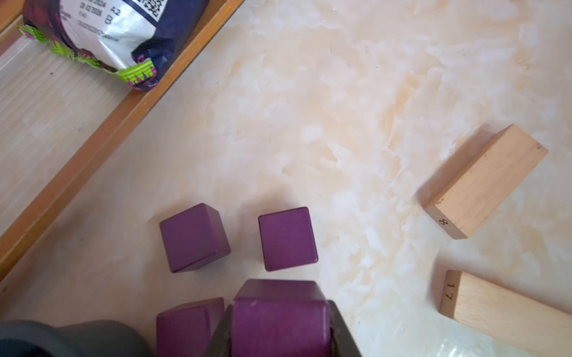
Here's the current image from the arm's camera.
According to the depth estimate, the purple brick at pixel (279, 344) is 3 in from the camera.
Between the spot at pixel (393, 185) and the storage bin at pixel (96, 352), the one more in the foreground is the storage bin at pixel (96, 352).
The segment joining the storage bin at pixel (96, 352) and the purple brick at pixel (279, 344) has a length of 4 in.
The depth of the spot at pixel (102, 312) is 6 in.
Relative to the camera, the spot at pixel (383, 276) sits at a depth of 6 in.
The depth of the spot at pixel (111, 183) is 7 in.
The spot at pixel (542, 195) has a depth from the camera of 7 in.
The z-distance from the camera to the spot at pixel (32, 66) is 8 in.
